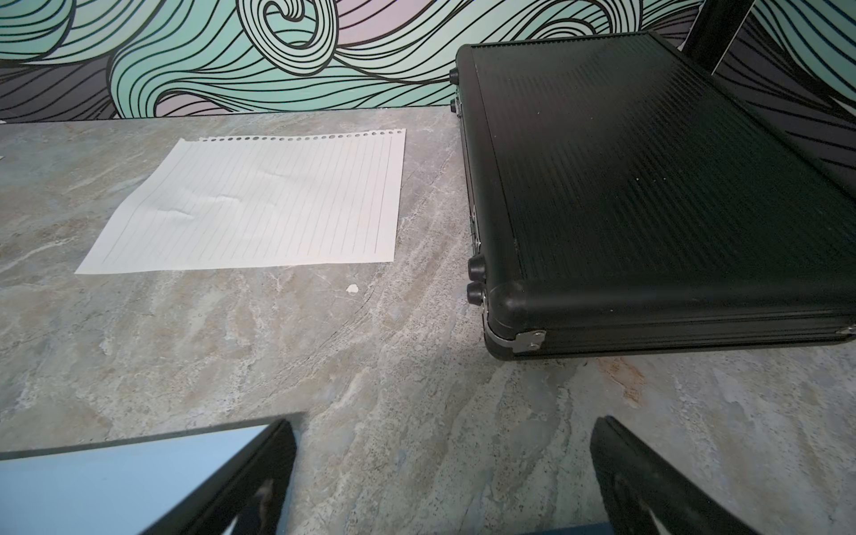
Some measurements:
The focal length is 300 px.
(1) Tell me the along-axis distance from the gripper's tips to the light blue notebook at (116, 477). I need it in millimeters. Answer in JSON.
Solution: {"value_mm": 26}
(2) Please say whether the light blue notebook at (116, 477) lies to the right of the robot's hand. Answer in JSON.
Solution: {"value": false}
